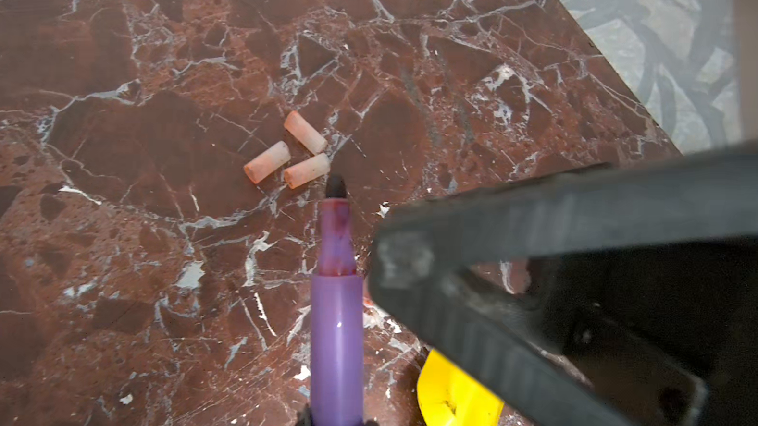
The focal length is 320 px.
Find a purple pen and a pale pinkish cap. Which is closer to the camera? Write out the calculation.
Purple pen: at (336, 282), depth: about 8.5 cm
Pale pinkish cap: at (297, 126), depth: about 26.8 cm
Compare the depths: 8.5 < 26.8
Closer to the camera: purple pen
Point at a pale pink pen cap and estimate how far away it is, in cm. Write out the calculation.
Pixel: (313, 168)
Edge pixels: (285, 180), (328, 161)
Apparent span = sqrt((328 - 285)^2 + (180 - 161)^2) = 47 px
Actual span: about 3.9 cm
Depth = focal length * actual span / apparent span = 320 * 3.9 / 47 = 26.6 cm
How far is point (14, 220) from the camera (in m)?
0.207
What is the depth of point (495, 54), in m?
0.373
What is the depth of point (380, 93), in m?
0.314
